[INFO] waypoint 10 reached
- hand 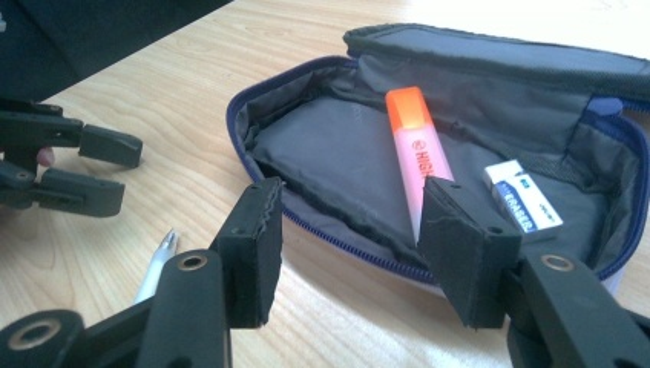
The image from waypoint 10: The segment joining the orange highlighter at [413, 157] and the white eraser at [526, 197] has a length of 5.8 cm.
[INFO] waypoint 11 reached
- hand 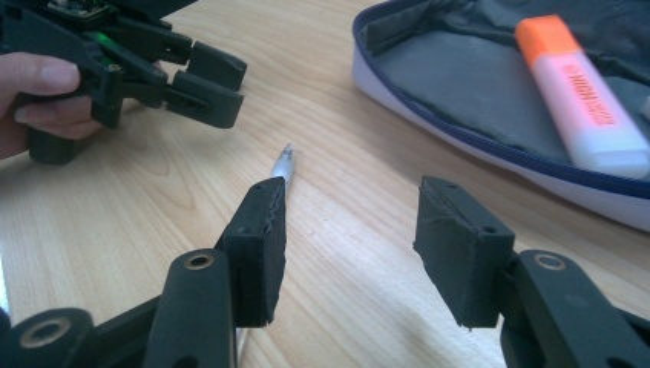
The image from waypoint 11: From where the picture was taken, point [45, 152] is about 22.4 cm away.
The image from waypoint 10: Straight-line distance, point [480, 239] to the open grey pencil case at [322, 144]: 16.4 cm.
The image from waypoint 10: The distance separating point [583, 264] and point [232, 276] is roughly 7.2 cm.
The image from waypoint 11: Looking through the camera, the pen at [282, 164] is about 18.5 cm away.
